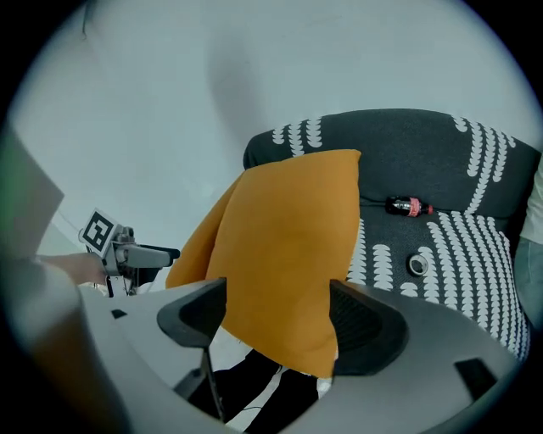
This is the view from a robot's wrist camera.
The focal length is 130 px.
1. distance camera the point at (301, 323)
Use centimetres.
Looking through the camera, the point at (301, 323) is about 17.6 cm away.
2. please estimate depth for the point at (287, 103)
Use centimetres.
The estimated depth of the point at (287, 103) from the camera is 34.8 cm.
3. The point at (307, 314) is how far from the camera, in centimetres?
The depth of the point at (307, 314) is 18.0 cm.
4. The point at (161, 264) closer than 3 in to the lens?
Nope.
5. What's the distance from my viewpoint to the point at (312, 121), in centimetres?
From where the picture was taken, the point at (312, 121) is about 34.7 cm away.
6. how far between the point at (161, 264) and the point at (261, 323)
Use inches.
From the point at (161, 264) to the point at (261, 323) it is 8.4 in.
